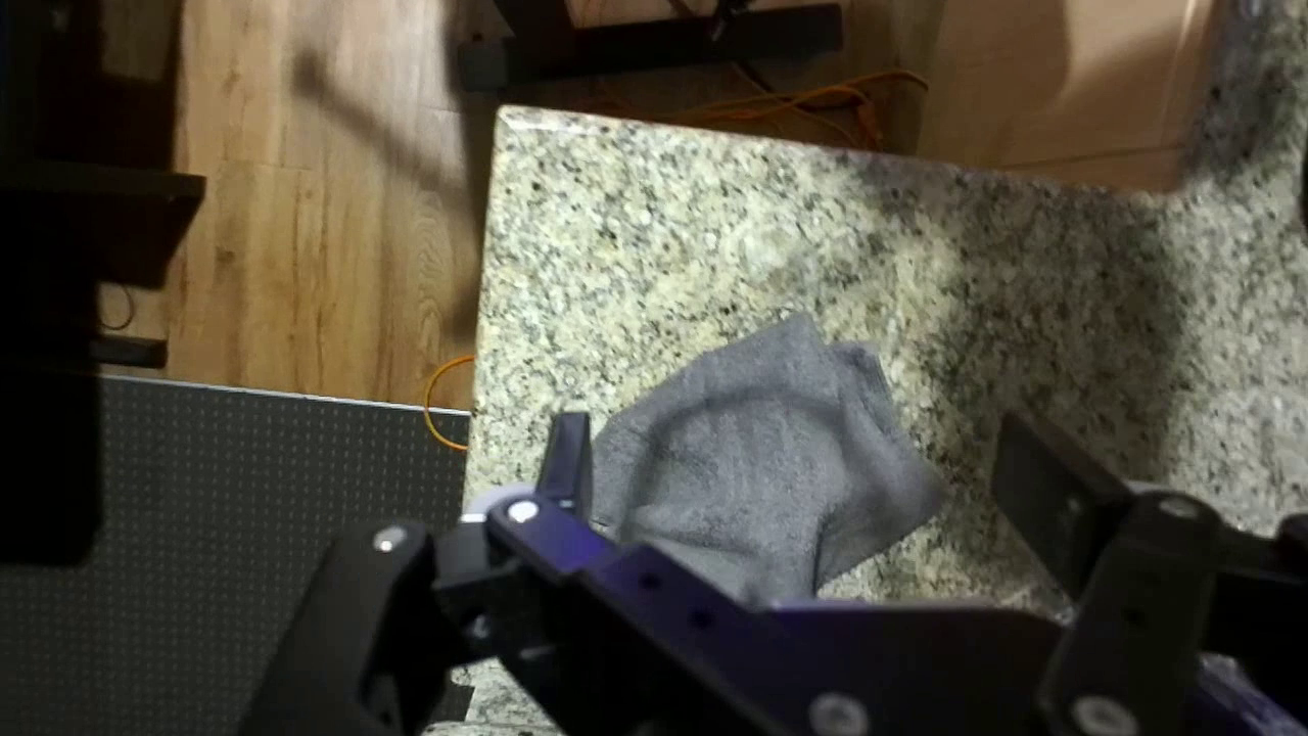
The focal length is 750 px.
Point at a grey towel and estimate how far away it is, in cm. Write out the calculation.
Position in the image: (760, 464)
Opposite edges: (686, 366), (830, 579)
Size in pixels = sqrt((830 - 686)^2 + (579 - 366)^2) = 257 px
Physical size: about 20.1 cm
Distance from the camera = focal length * physical size / size in pixels = 750 * 20.1 / 257 = 58.7 cm
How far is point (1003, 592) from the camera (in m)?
0.67
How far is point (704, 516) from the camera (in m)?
0.56
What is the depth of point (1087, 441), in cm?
64.6
